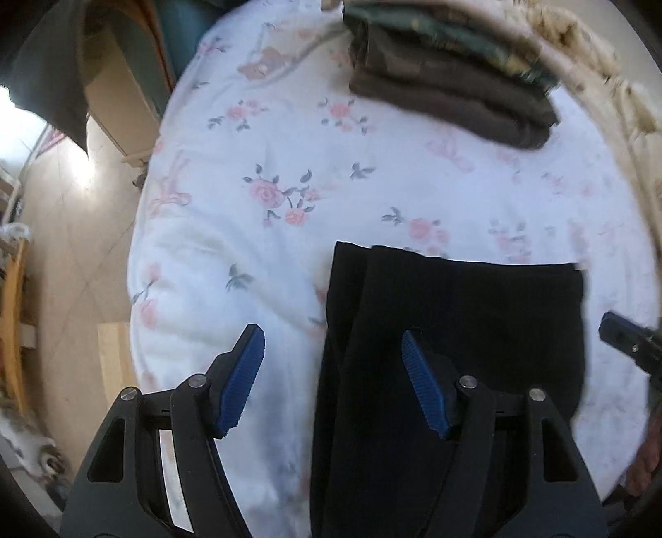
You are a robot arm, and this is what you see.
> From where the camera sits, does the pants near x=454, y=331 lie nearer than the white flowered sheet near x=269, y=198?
Yep.
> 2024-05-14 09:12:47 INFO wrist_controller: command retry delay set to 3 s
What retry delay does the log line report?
3 s
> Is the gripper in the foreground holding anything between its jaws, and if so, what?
The jaws of the foreground gripper are open and do not appear to be gripping anything.
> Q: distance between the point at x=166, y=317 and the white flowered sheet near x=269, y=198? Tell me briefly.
I'd say 10.3cm.
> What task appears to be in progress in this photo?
The task appears to be folding clothes.
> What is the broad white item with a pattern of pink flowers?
It appears to be a bed sheet spread over a surface.
